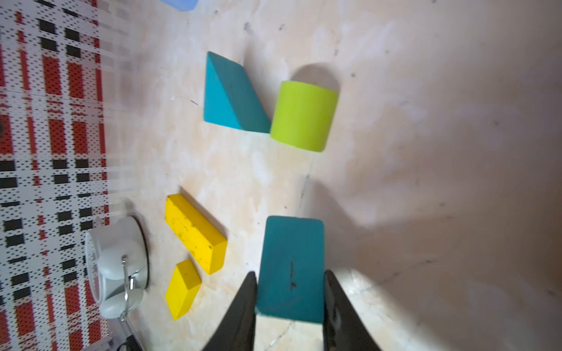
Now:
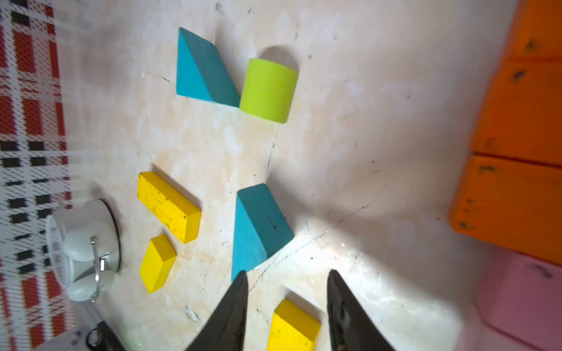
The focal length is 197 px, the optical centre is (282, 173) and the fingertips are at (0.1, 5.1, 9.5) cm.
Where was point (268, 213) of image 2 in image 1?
[294, 259]
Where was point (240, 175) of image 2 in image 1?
[269, 205]
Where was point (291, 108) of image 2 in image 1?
[330, 134]
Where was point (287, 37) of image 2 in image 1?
[324, 54]
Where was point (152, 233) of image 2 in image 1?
[178, 256]
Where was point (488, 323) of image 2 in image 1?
out of view
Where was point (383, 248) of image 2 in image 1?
[460, 320]
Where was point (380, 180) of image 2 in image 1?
[453, 229]
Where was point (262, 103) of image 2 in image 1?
[295, 131]
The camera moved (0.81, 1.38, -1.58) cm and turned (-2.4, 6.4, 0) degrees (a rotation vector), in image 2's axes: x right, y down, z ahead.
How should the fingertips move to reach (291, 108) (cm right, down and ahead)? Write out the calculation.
In image 1: (330, 134)
Lens distortion: small, but non-square pixels can throw off triangulation
Depth ≈ 12.3 cm
Right of the camera ≈ 0.6 cm
Down from the camera ≈ -3.8 cm
Offset = (right, down, depth) - fingertips = (0.6, -3.8, 12.3) - (0.1, 5.1, 9.5) = (0.5, -8.9, 2.8) cm
Between the fingers? no
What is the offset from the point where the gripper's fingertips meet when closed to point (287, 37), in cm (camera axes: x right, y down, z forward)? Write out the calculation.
In image 1: (324, 54)
Lens distortion: small
With the camera's turn undone = (324, 54) rotated by (2.4, -6.4, 0) degrees = (302, 45)
Shift in x = 302 - 287 = 15 px
Pixels from centre = 302 - 282 = 20 px
Depth = (focal length × move right - pixels from centre × move ahead) / shift = (197 × 0.81 - 20 × (-1.58)) / 15 = (159.57 - (-31.6)) / 15 = 191.17 / 15 = 12.7 cm
Right of the camera ≈ 0.3 cm
Down from the camera ≈ -8.2 cm
Offset = (right, down, depth) - fingertips = (0.3, -8.2, 12.7) - (0.1, 5.1, 9.5) = (0.2, -13.3, 3.2) cm
Between the fingers? no
